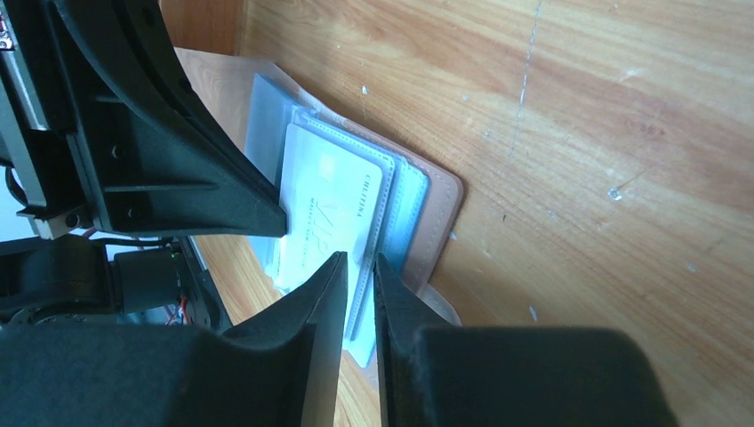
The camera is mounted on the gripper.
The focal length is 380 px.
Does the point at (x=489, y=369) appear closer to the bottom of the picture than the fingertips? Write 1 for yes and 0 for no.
1.
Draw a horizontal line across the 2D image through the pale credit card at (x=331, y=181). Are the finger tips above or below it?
In the 2D image, the finger tips are below the pale credit card at (x=331, y=181).
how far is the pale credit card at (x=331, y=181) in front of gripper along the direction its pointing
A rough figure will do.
Around 3 cm to go.
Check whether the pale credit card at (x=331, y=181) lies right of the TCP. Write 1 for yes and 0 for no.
0
